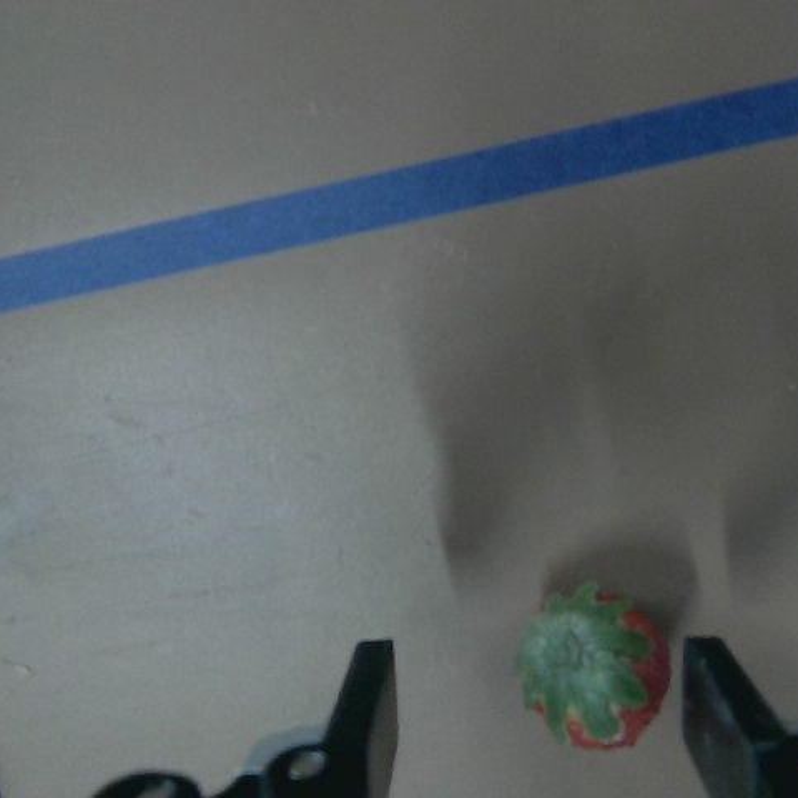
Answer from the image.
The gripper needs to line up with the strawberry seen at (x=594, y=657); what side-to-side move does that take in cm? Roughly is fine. Right 1 cm.
